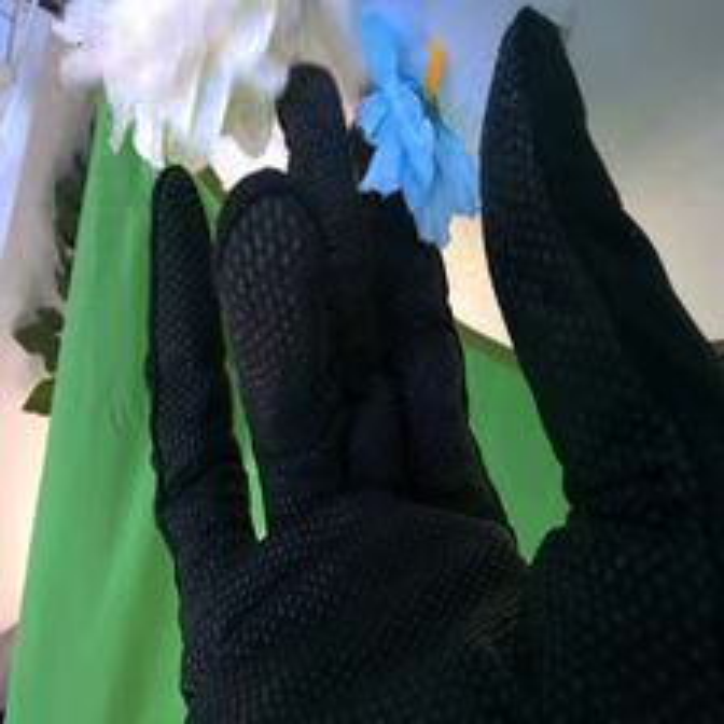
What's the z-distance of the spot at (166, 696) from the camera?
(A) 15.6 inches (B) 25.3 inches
(B) 25.3 inches
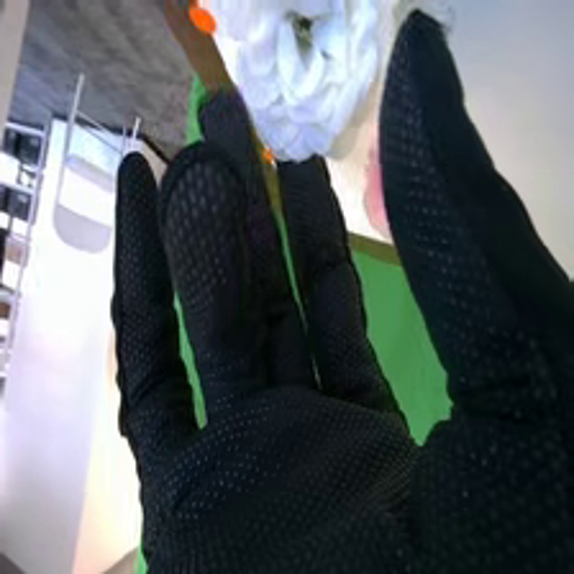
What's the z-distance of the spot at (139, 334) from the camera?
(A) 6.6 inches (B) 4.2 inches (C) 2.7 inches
(B) 4.2 inches
